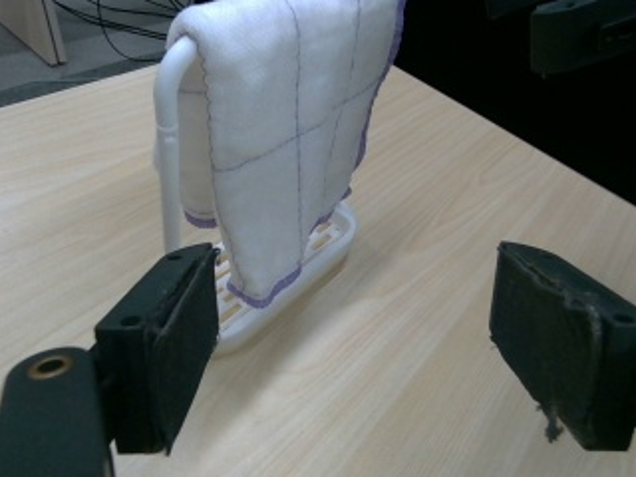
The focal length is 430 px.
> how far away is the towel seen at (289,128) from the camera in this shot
7.1in
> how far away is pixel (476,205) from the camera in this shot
16.6in
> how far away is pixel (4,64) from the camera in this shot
55.5in
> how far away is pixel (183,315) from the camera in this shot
3.0in
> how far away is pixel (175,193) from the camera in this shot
6.8in
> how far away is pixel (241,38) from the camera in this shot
5.5in
